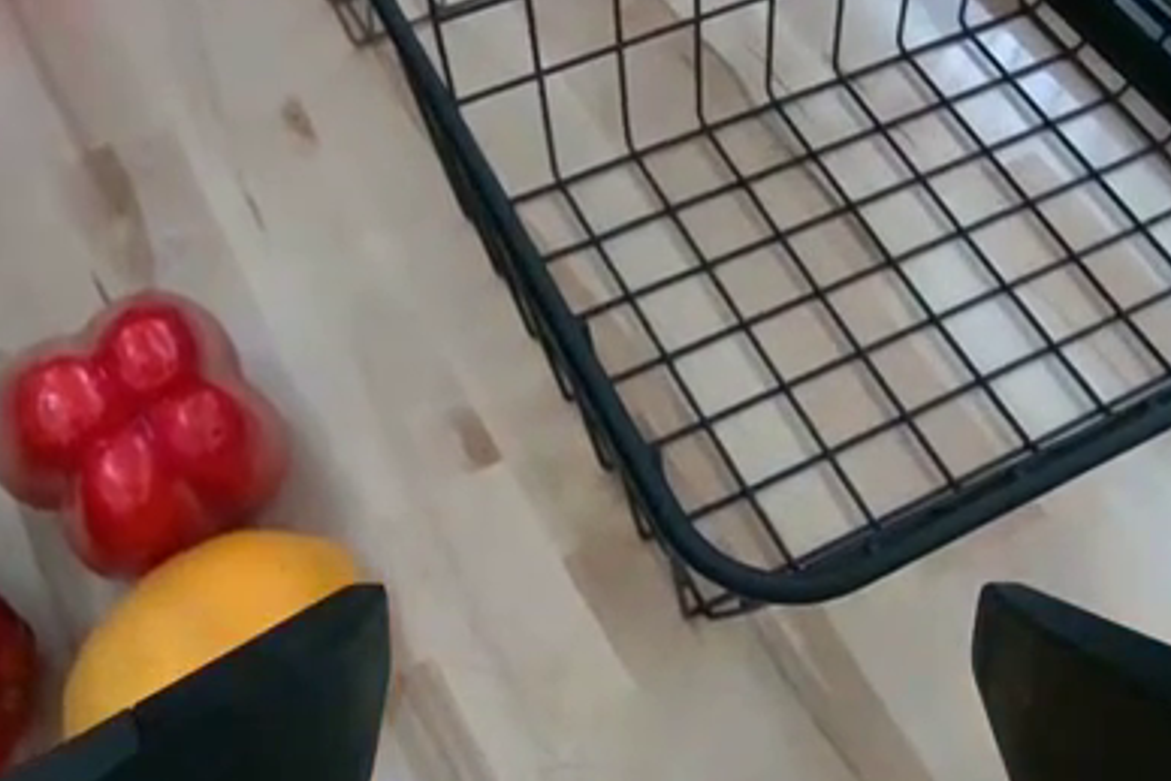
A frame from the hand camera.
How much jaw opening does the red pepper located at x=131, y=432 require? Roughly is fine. 6 centimeters
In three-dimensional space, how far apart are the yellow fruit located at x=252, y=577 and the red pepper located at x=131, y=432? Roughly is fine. 4 centimeters
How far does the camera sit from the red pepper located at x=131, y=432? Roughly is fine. 22 centimeters
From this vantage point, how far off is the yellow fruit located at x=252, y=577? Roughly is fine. 23 centimeters
